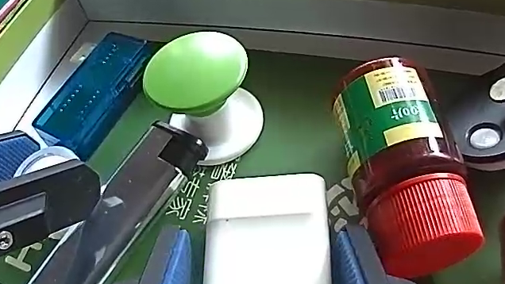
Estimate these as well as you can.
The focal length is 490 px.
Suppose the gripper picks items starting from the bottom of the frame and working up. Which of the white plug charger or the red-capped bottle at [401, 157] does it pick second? the red-capped bottle
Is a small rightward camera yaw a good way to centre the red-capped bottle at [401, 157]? yes
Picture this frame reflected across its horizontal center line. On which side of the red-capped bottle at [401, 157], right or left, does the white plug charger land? left
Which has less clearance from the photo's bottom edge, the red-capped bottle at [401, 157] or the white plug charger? the white plug charger
